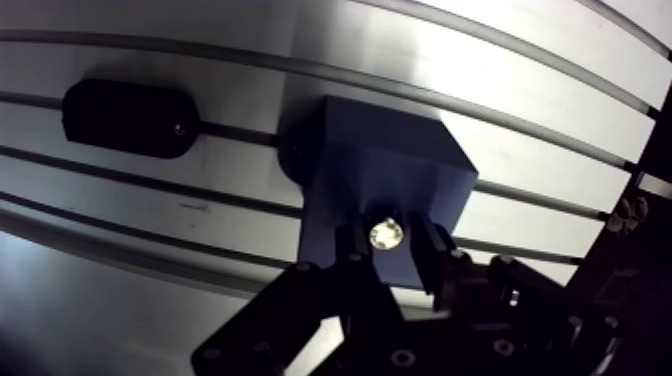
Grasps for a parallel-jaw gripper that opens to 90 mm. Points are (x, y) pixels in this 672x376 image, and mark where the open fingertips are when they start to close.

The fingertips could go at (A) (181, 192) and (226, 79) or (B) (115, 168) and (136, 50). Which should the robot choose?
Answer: B

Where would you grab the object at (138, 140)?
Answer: [[128, 158], [131, 67]]

